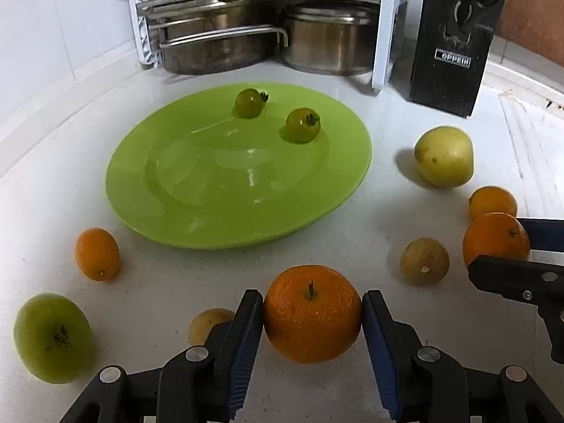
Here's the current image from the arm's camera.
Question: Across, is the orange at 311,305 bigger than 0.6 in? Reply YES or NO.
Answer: YES

